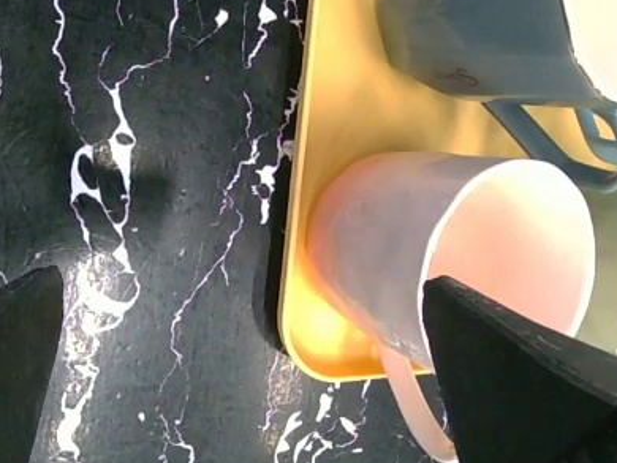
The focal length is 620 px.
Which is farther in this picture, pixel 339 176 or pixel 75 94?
pixel 339 176

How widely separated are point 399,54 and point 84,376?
196mm

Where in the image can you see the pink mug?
[442,266]

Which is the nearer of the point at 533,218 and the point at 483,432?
the point at 483,432

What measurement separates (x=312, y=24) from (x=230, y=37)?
3.6cm

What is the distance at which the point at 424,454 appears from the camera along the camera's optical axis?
0.353 m

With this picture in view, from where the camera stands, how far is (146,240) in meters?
0.255

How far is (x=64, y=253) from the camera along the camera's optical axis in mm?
239

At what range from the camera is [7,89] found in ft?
0.717

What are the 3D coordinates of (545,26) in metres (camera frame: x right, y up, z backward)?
(0.074, 0.065, -0.197)

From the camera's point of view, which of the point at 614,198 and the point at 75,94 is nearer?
the point at 75,94

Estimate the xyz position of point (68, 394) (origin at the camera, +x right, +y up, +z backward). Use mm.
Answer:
(-99, -68, -250)

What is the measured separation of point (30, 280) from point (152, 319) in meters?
0.139

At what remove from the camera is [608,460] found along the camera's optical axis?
0.079 meters

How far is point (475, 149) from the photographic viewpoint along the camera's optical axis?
33.0 cm

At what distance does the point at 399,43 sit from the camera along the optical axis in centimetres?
27.3

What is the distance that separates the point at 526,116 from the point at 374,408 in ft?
0.540

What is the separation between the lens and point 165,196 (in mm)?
255
